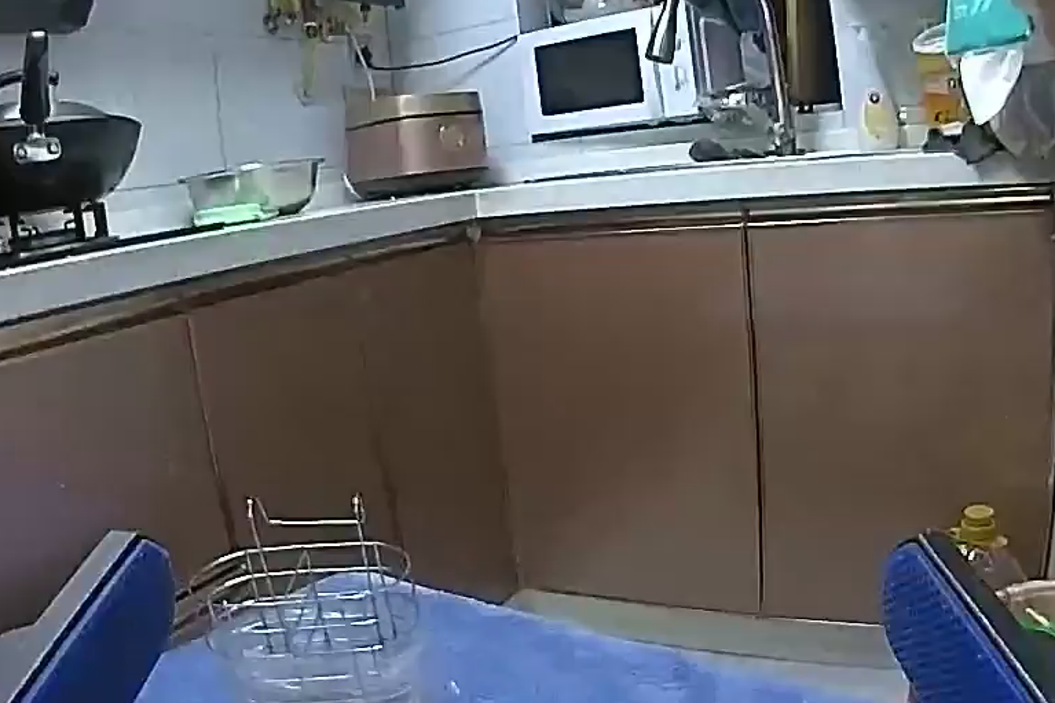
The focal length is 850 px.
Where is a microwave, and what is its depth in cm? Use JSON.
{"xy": [585, 74], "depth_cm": 180.4}
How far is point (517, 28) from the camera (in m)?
1.891
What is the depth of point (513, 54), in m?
1.899
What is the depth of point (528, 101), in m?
1.897
